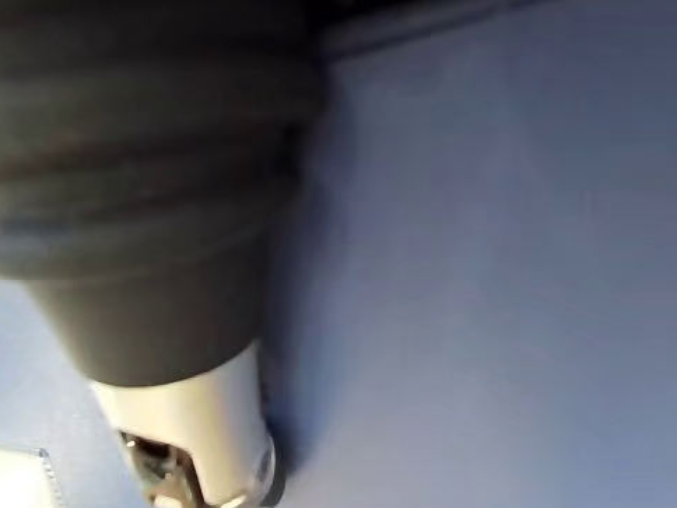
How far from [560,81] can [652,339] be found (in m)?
0.047

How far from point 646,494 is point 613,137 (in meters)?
0.066

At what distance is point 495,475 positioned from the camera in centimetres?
8.5

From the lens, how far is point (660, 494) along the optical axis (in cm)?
7.6

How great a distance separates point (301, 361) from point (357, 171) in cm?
4.4

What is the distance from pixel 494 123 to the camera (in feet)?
0.253

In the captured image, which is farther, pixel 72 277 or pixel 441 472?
pixel 441 472

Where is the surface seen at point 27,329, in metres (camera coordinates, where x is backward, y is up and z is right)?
(-0.131, -0.024, -0.099)

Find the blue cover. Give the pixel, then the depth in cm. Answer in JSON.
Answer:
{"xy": [522, 272], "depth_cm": 7.9}

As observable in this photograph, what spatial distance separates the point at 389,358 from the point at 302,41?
0.211ft

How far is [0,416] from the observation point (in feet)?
0.466

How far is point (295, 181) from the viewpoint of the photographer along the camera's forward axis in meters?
0.085

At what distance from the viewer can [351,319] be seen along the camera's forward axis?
0.090 m

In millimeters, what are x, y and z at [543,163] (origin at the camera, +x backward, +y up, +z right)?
(-76, 16, 36)

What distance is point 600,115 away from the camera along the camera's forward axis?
0.237 ft

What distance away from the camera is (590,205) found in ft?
0.244
